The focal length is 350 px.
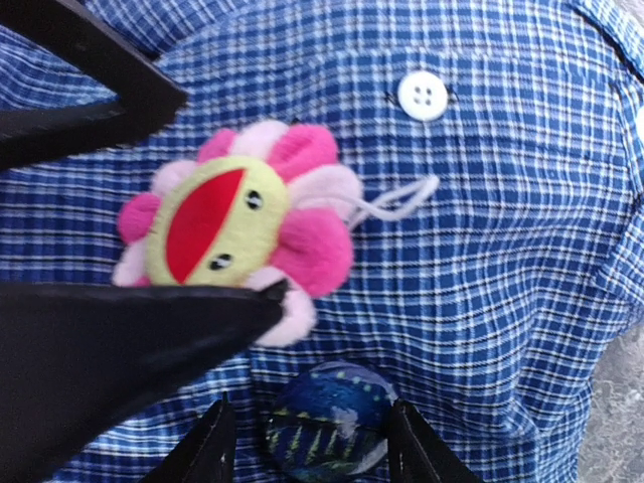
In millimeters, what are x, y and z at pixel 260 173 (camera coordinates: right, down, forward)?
(-12, -16, 78)

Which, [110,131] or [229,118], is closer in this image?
[110,131]

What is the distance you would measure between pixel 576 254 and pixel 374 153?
7.0cm

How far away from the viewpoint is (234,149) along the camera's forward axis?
85 millimetres

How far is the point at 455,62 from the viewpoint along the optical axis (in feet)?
0.252

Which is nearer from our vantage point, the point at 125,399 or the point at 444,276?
the point at 125,399

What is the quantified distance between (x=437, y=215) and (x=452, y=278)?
0.016 meters

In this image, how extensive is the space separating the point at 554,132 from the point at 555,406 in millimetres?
90

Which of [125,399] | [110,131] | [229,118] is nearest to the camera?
[125,399]

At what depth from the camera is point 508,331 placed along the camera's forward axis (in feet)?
0.276

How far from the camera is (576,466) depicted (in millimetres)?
103

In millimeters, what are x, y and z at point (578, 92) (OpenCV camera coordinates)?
(75, -43, 72)

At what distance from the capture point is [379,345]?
3.60 inches

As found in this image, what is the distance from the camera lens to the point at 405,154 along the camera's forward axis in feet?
0.271

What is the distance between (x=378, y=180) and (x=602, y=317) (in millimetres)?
86

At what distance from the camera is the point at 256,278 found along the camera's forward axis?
0.069 meters

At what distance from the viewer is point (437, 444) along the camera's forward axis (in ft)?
0.219
